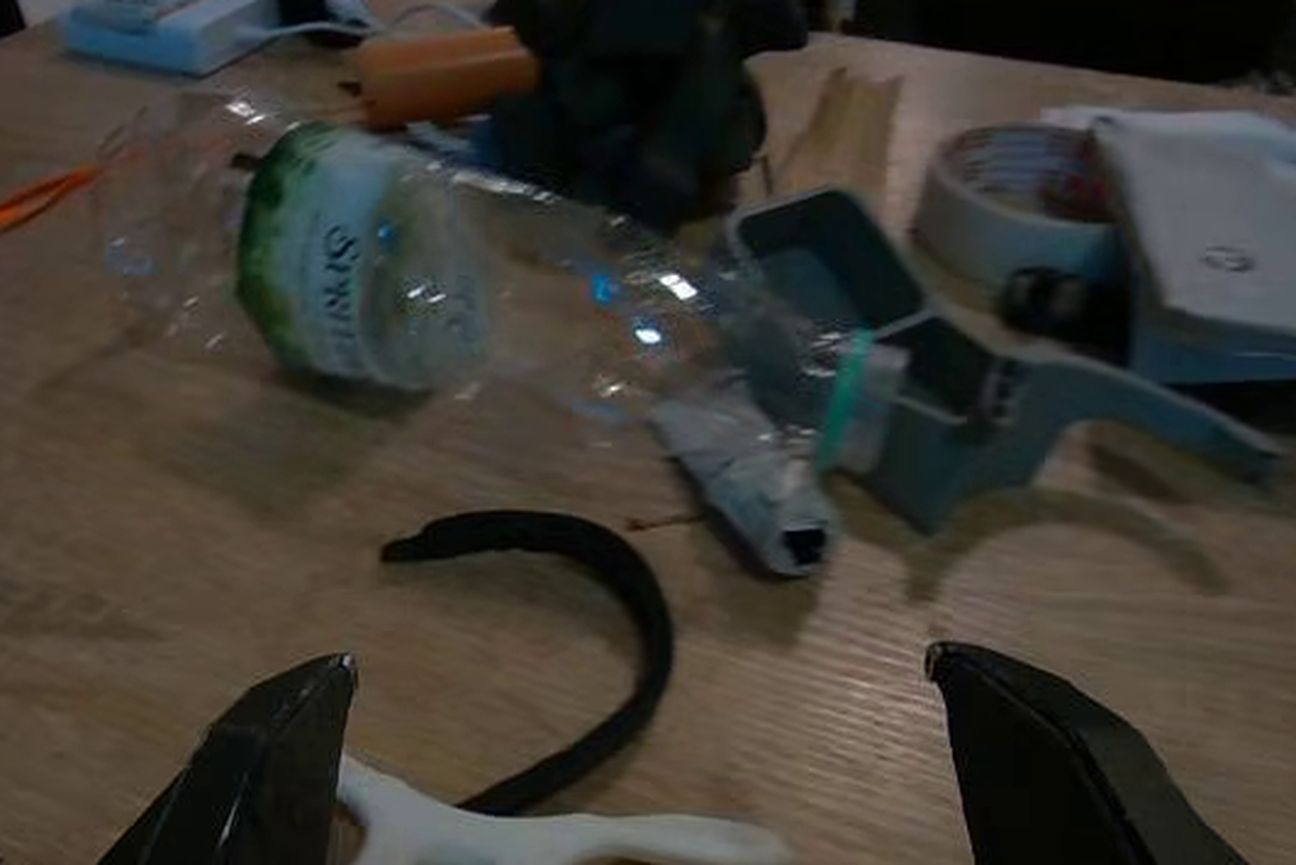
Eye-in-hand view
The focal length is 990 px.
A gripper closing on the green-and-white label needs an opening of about 7.2 centimeters.
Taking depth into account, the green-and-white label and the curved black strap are 12.8 centimeters apart.
